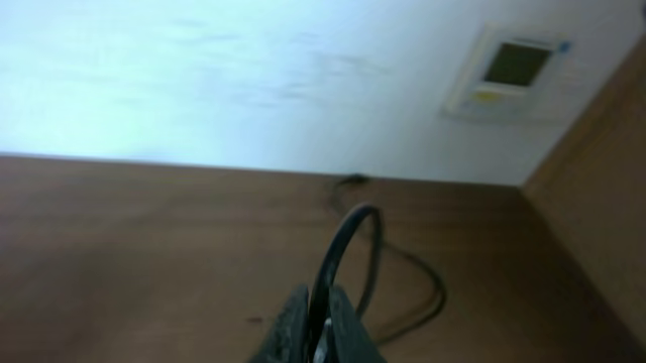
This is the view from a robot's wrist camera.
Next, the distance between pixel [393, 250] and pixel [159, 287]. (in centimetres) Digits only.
29.0

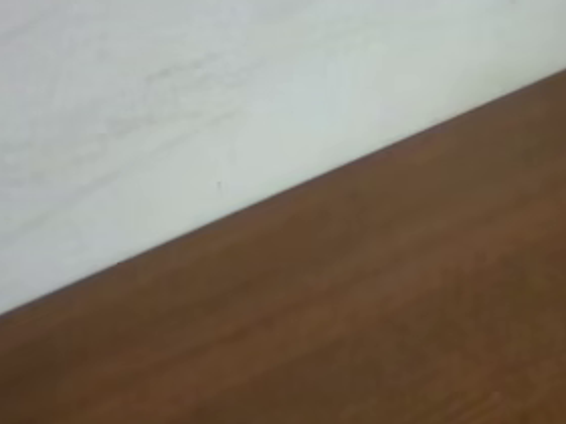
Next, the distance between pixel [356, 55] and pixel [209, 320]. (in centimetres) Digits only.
22.7

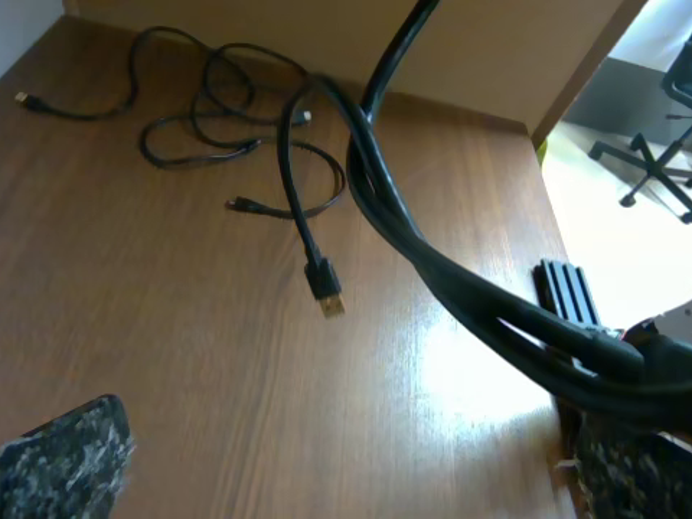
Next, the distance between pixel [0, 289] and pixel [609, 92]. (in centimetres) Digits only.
288.2

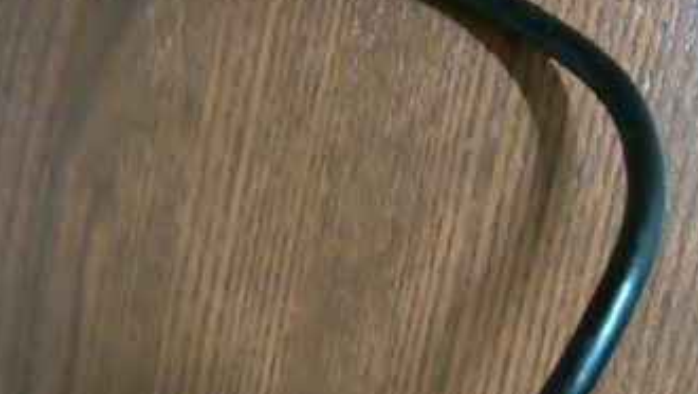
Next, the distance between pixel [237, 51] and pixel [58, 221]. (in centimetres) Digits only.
5.2

